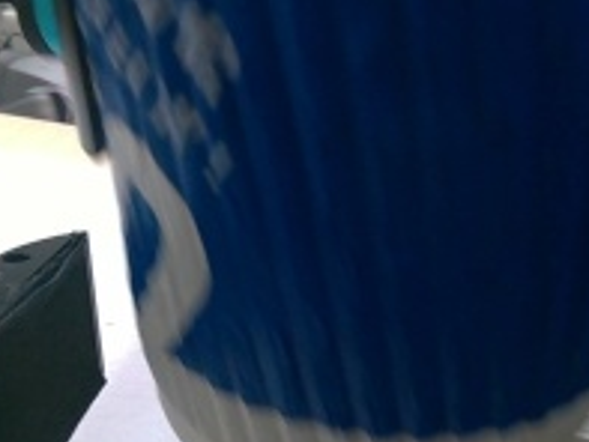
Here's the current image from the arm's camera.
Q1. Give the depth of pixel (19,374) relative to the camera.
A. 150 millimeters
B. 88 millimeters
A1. B.

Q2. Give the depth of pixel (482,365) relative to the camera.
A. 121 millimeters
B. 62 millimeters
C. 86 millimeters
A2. B.

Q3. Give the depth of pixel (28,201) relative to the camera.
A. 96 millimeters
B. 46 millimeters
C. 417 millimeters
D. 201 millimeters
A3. C.

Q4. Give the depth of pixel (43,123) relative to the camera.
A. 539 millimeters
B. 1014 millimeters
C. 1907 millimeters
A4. A.

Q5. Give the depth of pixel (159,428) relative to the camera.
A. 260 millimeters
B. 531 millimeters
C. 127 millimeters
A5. A.

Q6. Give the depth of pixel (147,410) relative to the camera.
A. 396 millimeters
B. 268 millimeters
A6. B.

